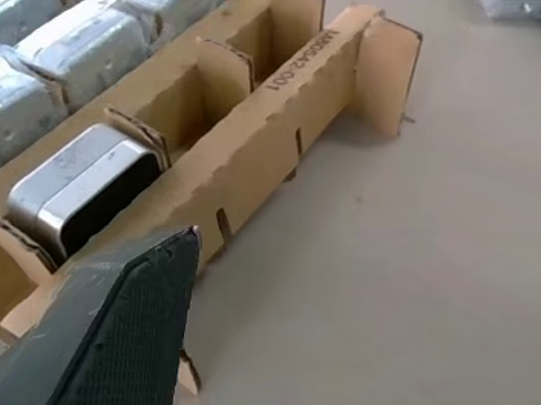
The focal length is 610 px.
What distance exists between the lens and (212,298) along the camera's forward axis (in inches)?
8.05

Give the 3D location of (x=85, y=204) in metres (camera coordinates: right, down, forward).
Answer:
(-0.050, 0.001, 0.172)

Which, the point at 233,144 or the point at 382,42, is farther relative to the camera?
the point at 382,42

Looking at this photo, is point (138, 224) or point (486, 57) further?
point (486, 57)

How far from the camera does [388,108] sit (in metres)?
0.242

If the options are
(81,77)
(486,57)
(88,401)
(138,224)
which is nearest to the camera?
(88,401)

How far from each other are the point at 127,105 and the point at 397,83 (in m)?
0.100

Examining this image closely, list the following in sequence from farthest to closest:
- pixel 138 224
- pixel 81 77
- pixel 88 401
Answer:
1. pixel 81 77
2. pixel 138 224
3. pixel 88 401

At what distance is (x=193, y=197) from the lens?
7.21 inches

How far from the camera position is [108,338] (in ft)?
0.231

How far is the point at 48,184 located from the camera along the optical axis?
17.8cm

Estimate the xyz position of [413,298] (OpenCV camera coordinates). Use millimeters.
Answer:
(47, 32, 198)

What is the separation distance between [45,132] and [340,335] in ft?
0.385

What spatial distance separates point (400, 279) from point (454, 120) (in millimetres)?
84

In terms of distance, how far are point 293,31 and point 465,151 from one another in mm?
86

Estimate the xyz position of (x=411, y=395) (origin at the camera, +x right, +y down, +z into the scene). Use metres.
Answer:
(0.042, 0.058, 0.177)

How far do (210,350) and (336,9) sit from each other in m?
0.187

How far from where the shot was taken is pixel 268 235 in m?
0.219

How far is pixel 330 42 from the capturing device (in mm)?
233

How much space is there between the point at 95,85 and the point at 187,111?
33 mm

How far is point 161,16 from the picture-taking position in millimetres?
234

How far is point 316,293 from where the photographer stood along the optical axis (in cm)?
20.1

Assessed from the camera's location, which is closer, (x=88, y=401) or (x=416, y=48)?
(x=88, y=401)
